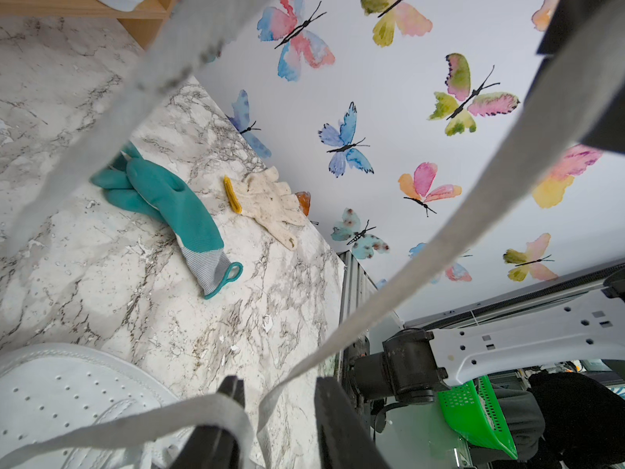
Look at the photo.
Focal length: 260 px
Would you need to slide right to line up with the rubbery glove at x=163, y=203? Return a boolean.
False

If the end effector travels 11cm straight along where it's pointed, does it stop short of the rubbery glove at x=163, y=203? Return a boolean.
True

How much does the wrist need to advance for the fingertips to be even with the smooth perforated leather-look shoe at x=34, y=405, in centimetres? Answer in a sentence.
To be level with the smooth perforated leather-look shoe at x=34, y=405, the gripper must still advance 2.7cm.

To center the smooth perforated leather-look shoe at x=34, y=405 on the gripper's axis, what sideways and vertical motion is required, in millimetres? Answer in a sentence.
The in-plane displacement from the gripper axis to the smooth perforated leather-look shoe at x=34, y=405 amounts to 134mm left and 53mm down.

